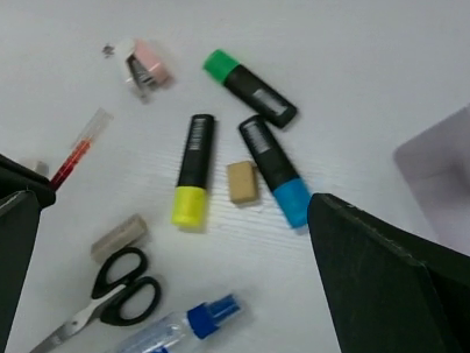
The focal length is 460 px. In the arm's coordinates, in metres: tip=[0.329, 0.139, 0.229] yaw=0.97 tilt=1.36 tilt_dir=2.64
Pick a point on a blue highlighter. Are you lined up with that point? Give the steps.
Blue highlighter: pixel (284, 181)
Spot straight below the gripper: (306, 300)
Gap right in the picture ~ -0.004 m
Gap up in the picture ~ 0.088 m
Picture right, in the arm's axes = (cos(yaw), sin(yaw)) = (cos(0.97), sin(0.97)) = (0.565, 0.825)
Picture up, in the arm's axes = (-sin(yaw), cos(yaw)) = (-0.825, 0.565)
Move = gap right * picture right + gap up * picture up = -0.004 * (0.565, 0.825) + 0.088 * (-0.825, 0.565) = (-0.075, 0.046) m
Target = tip + move = (0.329, 0.139) + (-0.075, 0.046) = (0.254, 0.185) m
Distance to move = sqrt((-0.075)**2 + 0.046**2) = 0.088 m
Lined up (within 0.02 m)? 0.088 >= 0.02, so no
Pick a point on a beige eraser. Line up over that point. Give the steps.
Beige eraser: pixel (242, 181)
Spot straight below the gripper: (306, 300)
Gap right in the picture ~ -0.038 m
Gap up in the picture ~ 0.096 m
Picture right, in the arm's axes = (cos(yaw), sin(yaw)) = (cos(0.97), sin(0.97)) = (0.565, 0.825)
Picture up, in the arm's axes = (-sin(yaw), cos(yaw)) = (-0.825, 0.565)
Move = gap right * picture right + gap up * picture up = -0.038 * (0.565, 0.825) + 0.096 * (-0.825, 0.565) = (-0.101, 0.023) m
Target = tip + move = (0.329, 0.139) + (-0.101, 0.023) = (0.228, 0.162) m
Distance to move = sqrt((-0.101)**2 + 0.023**2) = 0.104 m
Lined up already (within 0.02 m)? 0.104 >= 0.02, so no
